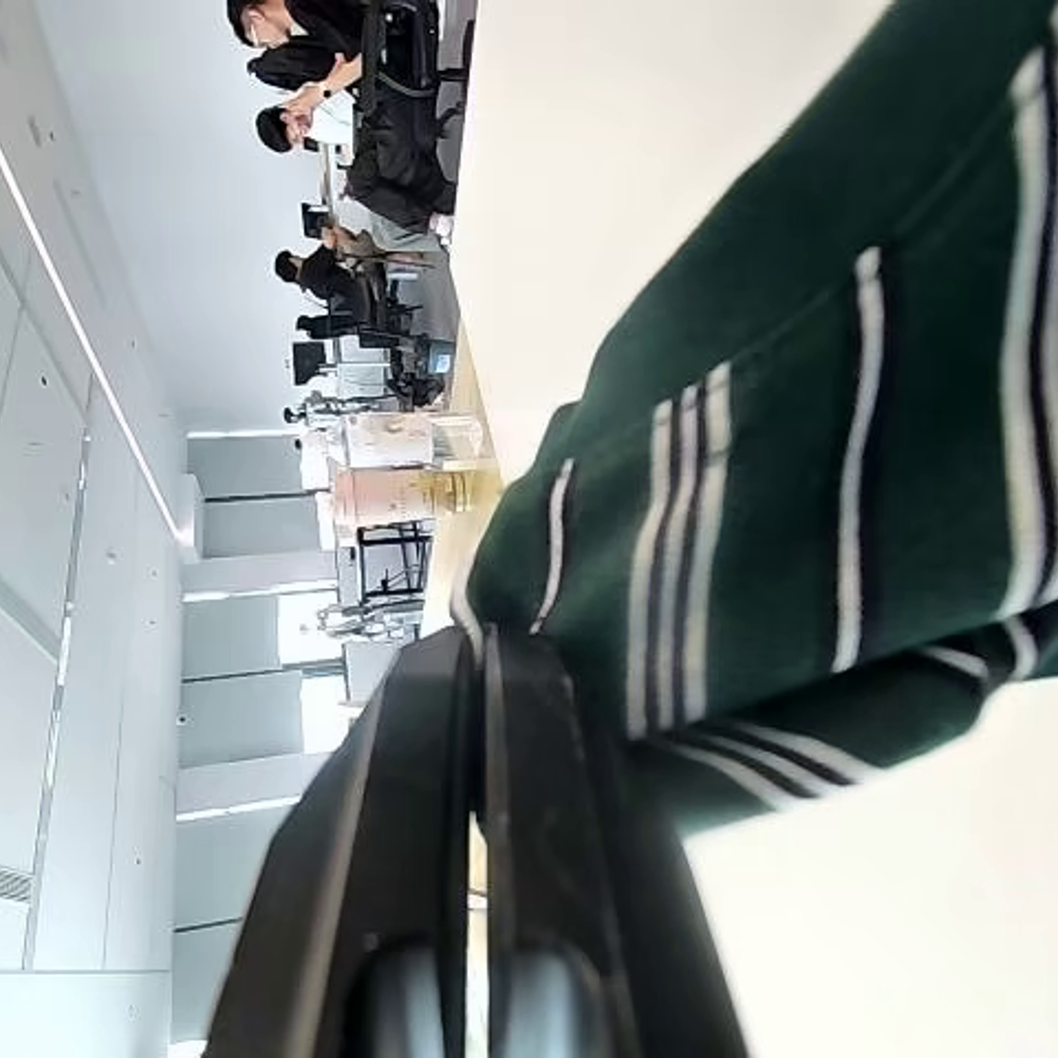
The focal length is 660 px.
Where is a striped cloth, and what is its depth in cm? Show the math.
Position in the image: (829, 505)
Edges: (801, 117), (801, 799)
Size in pixels = 799 - 117 = 682 px
Physical size: about 8.8 cm
Distance from the camera = focal length * physical size / size in pixels = 660 * 8.8 / 682 = 8.5 cm
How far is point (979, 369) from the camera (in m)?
0.076
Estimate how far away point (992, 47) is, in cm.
7.4
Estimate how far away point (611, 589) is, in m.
0.090
